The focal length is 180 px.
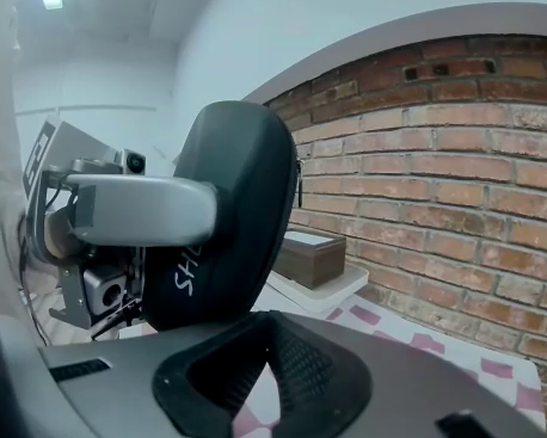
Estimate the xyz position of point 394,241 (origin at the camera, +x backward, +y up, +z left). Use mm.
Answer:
(-404, -55, -305)

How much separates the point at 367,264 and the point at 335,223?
0.15 metres

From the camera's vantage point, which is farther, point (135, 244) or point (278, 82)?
point (278, 82)

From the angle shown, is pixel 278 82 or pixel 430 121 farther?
pixel 278 82

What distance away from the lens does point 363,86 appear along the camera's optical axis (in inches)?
16.28

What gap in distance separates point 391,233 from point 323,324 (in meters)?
0.44

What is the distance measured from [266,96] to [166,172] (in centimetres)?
201.8

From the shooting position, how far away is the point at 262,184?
0.311 feet

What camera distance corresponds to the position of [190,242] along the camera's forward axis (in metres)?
0.08

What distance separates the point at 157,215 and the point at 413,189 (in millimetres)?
481

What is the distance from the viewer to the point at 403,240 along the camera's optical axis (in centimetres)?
38.7

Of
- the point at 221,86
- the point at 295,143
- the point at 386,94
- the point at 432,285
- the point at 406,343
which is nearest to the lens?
the point at 406,343

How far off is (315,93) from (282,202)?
2.062 ft

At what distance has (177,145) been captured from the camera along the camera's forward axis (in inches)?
64.68

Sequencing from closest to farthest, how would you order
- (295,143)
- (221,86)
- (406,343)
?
1. (406,343)
2. (295,143)
3. (221,86)

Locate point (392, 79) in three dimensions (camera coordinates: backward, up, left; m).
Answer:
(-0.349, 0.361, -0.303)

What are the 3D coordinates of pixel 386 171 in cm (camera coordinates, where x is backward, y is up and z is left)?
(-40.8, 12.2, -28.4)

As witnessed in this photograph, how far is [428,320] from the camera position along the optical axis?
0.33m

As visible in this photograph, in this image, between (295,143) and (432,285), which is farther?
(295,143)

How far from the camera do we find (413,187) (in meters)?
0.36

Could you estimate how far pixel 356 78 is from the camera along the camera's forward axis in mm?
424

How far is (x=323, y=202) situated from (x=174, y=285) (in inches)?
21.04

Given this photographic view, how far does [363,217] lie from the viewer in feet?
1.54
